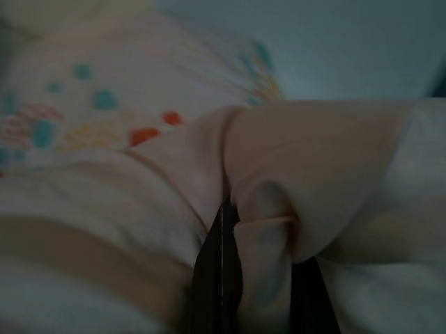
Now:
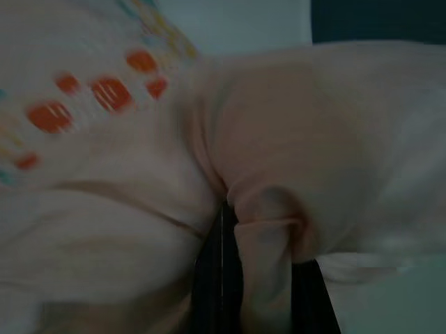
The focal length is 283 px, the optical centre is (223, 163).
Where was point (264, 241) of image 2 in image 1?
moved
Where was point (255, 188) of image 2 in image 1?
moved
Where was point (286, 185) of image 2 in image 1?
moved
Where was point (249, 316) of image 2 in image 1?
on the gripper
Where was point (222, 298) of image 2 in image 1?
on the gripper
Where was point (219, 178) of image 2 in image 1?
moved
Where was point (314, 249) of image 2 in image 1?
on the gripper
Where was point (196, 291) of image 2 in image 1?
on the gripper
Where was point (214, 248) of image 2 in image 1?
on the gripper
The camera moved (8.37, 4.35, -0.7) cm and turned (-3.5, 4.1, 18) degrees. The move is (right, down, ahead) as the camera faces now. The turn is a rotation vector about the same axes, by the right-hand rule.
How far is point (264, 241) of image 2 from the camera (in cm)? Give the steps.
Match in image 1: it moved, so can't triangulate
Depth by eye ≈ 6.7 cm
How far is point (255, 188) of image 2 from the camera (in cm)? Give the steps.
Match in image 1: it moved, so can't triangulate
Depth by eye ≈ 7.0 cm
